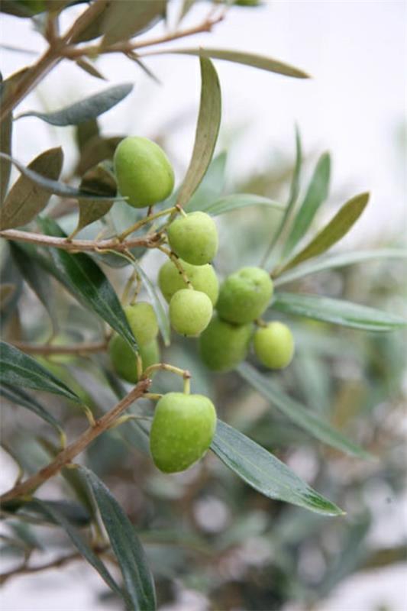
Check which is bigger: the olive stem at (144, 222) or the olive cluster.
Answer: olive cluster
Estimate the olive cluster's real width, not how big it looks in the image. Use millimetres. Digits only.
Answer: 43
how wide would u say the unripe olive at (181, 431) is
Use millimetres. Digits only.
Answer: 15
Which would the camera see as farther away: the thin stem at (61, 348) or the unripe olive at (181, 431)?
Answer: thin stem
